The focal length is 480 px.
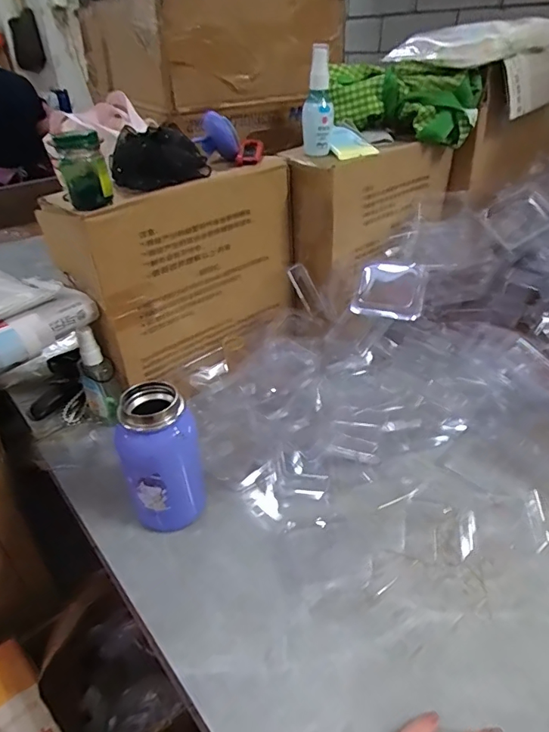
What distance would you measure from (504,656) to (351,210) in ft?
1.693

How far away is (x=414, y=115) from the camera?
0.682 meters

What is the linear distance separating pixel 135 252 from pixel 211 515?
0.954 feet

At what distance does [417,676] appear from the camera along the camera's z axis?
362mm

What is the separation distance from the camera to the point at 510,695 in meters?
0.353

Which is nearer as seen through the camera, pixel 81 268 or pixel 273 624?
pixel 273 624

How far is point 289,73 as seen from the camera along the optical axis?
798mm

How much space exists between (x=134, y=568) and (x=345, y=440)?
25.5 centimetres

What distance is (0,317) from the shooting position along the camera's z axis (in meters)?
0.497

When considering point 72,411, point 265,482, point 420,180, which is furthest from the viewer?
point 420,180

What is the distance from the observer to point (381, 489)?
1.681ft

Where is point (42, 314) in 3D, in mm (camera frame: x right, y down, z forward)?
(-249, -55, 517)

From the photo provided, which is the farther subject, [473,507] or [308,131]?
[308,131]

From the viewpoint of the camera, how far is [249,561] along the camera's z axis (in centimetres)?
45.7

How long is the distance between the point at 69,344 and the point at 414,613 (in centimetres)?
59.0

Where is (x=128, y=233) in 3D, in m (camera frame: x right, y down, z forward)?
(-0.153, -0.140, 0.506)

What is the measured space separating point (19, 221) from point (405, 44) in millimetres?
1169

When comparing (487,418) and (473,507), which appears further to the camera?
(487,418)

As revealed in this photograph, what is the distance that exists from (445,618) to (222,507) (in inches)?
9.07

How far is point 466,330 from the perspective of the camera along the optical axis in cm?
72.0

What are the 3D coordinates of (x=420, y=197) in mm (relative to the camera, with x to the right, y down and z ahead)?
(221, -255, 730)

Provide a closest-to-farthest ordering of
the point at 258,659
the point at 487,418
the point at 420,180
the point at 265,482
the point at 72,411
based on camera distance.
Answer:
the point at 258,659 < the point at 265,482 < the point at 487,418 < the point at 72,411 < the point at 420,180

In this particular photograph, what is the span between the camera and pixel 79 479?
0.571m
